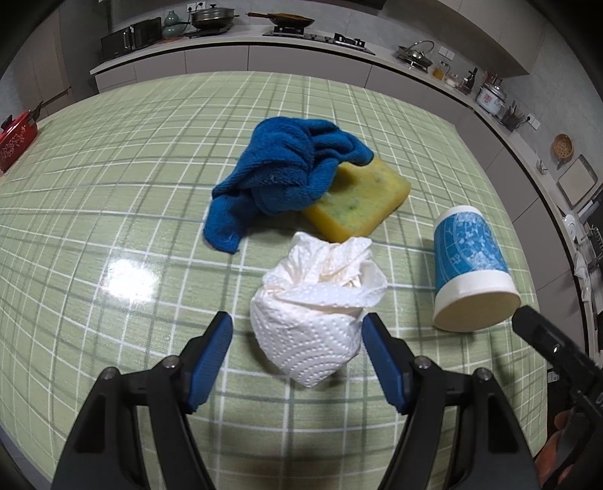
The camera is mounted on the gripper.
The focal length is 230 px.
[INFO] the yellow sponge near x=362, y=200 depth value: 0.168 meters
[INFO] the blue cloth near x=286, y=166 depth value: 0.135 meters
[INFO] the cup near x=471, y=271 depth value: 0.117 meters
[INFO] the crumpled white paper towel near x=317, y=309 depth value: 0.110 meters
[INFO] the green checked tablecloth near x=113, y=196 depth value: 0.163 meters
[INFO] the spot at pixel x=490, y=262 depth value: 0.114 meters
